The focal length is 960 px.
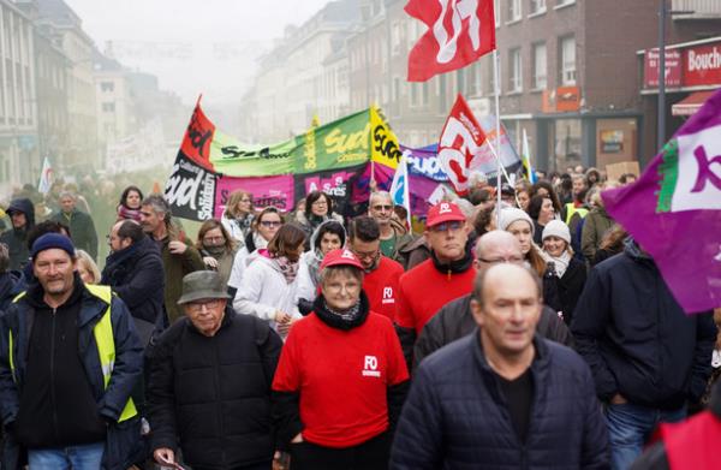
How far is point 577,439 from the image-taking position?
10.6ft

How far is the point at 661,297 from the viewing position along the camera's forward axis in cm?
452

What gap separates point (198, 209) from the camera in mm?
11367

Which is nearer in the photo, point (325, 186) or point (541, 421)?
point (541, 421)

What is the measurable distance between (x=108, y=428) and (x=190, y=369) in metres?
0.55

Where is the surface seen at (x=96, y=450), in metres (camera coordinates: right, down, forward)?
(-1.31, 1.07, 4.78)

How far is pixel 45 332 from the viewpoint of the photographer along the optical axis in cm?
468

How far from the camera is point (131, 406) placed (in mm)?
4973

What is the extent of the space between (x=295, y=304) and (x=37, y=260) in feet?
6.65

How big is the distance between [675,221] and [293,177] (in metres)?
8.44

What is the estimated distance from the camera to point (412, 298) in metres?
4.92

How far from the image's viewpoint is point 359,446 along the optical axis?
448 cm

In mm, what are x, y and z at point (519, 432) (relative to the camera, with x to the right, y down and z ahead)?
(528, 654, 3186)

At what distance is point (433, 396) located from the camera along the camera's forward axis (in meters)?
3.26

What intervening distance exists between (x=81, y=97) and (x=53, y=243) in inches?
2760

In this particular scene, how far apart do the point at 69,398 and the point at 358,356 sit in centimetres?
144

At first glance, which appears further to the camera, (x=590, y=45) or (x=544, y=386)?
(x=590, y=45)

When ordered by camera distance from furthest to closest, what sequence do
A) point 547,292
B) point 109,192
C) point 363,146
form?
point 109,192
point 363,146
point 547,292

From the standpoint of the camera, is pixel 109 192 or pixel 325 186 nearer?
pixel 325 186

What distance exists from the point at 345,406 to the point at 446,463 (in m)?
1.17

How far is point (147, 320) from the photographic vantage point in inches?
246

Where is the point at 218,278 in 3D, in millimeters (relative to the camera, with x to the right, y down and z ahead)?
(-711, 216, 4793)

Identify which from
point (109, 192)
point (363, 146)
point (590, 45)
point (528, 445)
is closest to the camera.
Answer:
point (528, 445)
